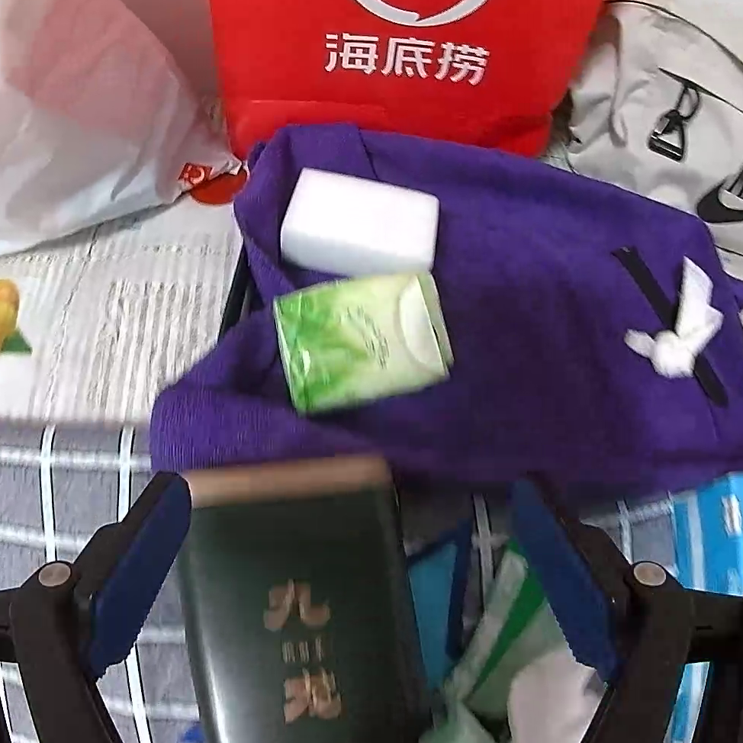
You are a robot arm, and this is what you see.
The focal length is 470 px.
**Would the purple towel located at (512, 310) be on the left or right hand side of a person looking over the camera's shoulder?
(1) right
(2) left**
1

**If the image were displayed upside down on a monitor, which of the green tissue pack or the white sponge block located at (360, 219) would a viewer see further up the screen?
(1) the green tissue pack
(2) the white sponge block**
1

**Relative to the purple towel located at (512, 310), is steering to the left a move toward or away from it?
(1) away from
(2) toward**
1

